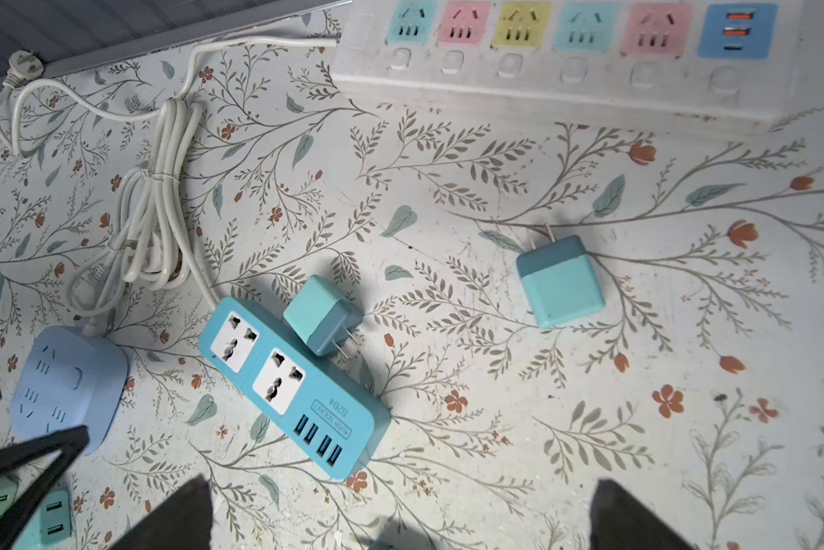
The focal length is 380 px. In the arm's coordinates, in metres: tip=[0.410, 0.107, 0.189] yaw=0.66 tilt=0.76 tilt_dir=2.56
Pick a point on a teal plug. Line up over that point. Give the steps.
Teal plug: pixel (556, 272)
Going straight down, the gripper lands at: (476, 425)
Gap right in the image ≈ 0.057 m
Gap up in the image ≈ 0.088 m
Image right, in the arm's axes = (cos(yaw), sin(yaw)) = (cos(0.66), sin(0.66)) = (0.790, 0.613)
Image up, in the arm's axes = (-sin(yaw), cos(yaw)) = (-0.613, 0.790)
Move = gap right · image right + gap up · image up = 0.057 · (0.790, 0.613) + 0.088 · (-0.613, 0.790) = (-0.009, 0.104) m
Goal = tip + move = (0.410, 0.107) + (-0.009, 0.104) = (0.401, 0.211) m
Length of the move = √((-0.009)² + 0.104²) = 0.104 m
Lined up before moving (within 0.02 m)? 0.104 ≥ 0.02, so no
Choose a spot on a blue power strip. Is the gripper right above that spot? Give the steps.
Blue power strip: pixel (328, 414)
Going straight down, the gripper lands at: (476, 425)
Gap right in the image ≈ -0.095 m
Gap up in the image ≈ 0.008 m
Image right, in the arm's axes = (cos(yaw), sin(yaw)) = (cos(0.66), sin(0.66)) = (0.790, 0.613)
Image up, in the arm's axes = (-sin(yaw), cos(yaw)) = (-0.613, 0.790)
Move = gap right · image right + gap up · image up = -0.095 · (0.790, 0.613) + 0.008 · (-0.613, 0.790) = (-0.080, -0.052) m
Goal = tip + move = (0.410, 0.107) + (-0.080, -0.052) = (0.330, 0.055) m
Length of the move = √((-0.080)² + (-0.052)²) = 0.095 m
Lined up (within 0.02 m)? 0.095 ≥ 0.02, so no
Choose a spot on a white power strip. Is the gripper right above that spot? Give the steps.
White power strip: pixel (678, 61)
Going straight down, the gripper lands at: (476, 425)
Gap right in the image ≈ 0.136 m
Gap up in the image ≈ 0.203 m
Image right, in the arm's axes = (cos(yaw), sin(yaw)) = (cos(0.66), sin(0.66)) = (0.790, 0.613)
Image up, in the arm's axes = (-sin(yaw), cos(yaw)) = (-0.613, 0.790)
Move = gap right · image right + gap up · image up = 0.136 · (0.790, 0.613) + 0.203 · (-0.613, 0.790) = (-0.017, 0.244) m
Goal = tip + move = (0.410, 0.107) + (-0.017, 0.244) = (0.393, 0.351) m
Length of the move = √((-0.017)² + 0.244²) = 0.245 m
Lined up (within 0.02 m)? 0.245 ≥ 0.02, so no
